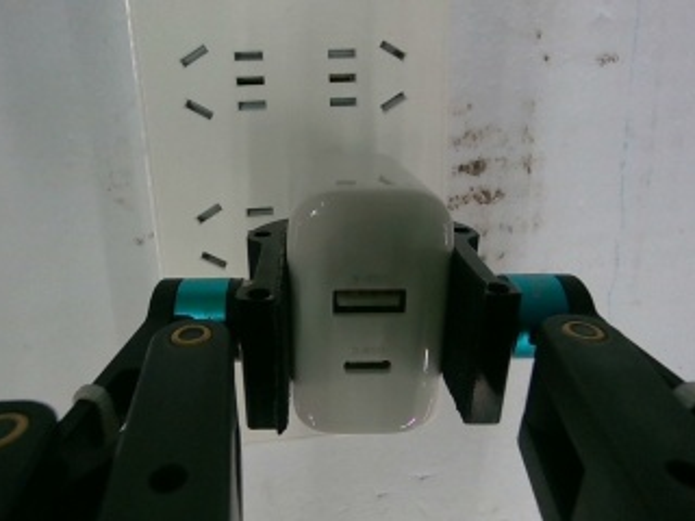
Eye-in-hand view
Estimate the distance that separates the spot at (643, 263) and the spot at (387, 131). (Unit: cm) approx. 13 centimeters
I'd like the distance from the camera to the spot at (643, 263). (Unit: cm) approx. 20 centimeters
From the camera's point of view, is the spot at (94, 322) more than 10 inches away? no
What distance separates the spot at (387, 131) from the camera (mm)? approx. 135 millimeters
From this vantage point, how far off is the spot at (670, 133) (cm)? approx. 18 centimeters
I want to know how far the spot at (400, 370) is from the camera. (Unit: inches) approx. 4 inches
